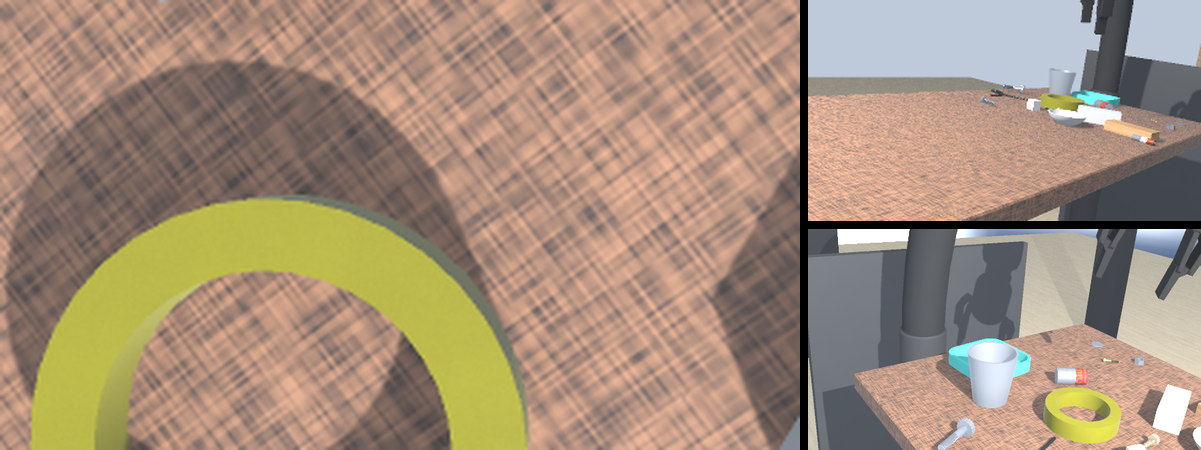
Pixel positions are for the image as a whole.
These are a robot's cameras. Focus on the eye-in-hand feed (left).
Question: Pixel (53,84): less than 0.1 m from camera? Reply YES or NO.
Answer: NO.

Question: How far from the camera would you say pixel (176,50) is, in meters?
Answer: 0.307 m.

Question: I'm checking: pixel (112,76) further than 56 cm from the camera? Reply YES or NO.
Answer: NO.

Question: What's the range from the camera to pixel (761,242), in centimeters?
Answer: 29.6 cm.

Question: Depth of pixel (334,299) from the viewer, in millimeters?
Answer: 306 mm.

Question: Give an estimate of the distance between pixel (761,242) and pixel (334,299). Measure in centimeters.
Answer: 8.9 cm.

